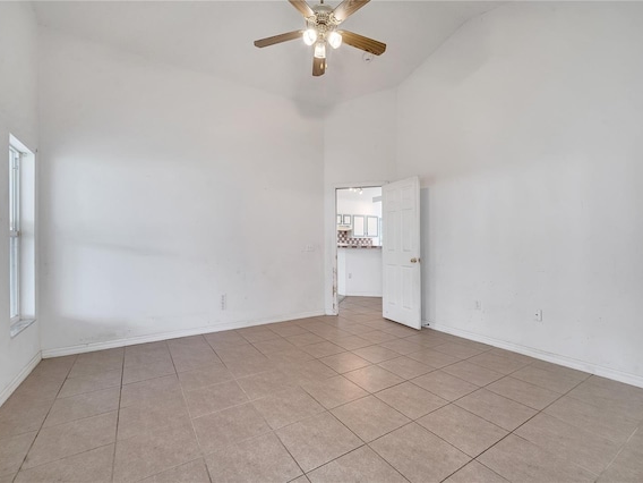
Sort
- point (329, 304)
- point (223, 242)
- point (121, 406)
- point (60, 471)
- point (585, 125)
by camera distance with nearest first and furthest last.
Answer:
1. point (60, 471)
2. point (121, 406)
3. point (585, 125)
4. point (223, 242)
5. point (329, 304)

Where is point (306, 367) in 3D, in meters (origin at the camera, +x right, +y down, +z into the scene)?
(-0.14, 1.19, 2.82)

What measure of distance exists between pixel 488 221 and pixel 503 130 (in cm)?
101

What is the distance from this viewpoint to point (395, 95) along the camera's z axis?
4.63 m

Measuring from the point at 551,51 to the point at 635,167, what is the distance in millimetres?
1363

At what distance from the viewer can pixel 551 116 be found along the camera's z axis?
2873 millimetres

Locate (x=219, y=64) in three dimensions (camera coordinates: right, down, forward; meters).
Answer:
(-1.28, -2.21, 3.76)

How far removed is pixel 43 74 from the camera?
3060 millimetres

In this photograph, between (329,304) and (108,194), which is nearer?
(108,194)

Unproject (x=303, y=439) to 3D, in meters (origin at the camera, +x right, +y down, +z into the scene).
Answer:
(-0.10, 1.19, 1.80)

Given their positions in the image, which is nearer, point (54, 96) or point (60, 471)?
point (60, 471)

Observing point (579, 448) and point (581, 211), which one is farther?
point (581, 211)

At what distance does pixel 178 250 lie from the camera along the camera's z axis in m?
3.71

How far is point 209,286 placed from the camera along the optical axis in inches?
154

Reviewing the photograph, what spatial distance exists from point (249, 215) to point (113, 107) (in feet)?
6.30

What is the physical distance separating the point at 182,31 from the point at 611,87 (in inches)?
164

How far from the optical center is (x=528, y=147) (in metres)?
3.07

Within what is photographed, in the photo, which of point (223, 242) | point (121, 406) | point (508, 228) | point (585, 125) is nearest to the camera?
point (121, 406)

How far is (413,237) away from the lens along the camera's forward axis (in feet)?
13.2

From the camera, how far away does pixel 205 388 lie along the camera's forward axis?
2.44 meters

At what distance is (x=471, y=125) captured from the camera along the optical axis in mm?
3584

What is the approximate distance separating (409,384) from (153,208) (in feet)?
10.9

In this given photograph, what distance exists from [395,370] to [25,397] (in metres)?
2.96
